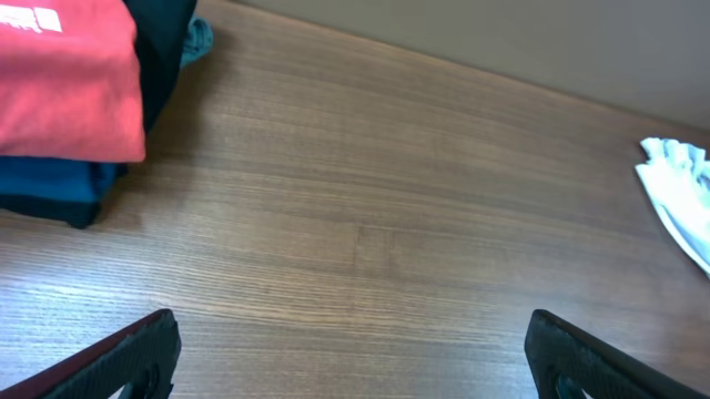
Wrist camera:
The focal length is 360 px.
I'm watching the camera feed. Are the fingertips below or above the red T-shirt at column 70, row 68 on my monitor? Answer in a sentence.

In the shot, the fingertips are below the red T-shirt at column 70, row 68.

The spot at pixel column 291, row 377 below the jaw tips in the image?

Yes.

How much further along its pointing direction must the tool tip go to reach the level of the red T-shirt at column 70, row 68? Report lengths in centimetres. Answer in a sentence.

Looking down the gripper's axis, the fingertips are behind the red T-shirt by 16.9 centimetres.

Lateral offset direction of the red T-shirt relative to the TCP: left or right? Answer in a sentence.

Relative to the end effector, the red T-shirt falls on the left.

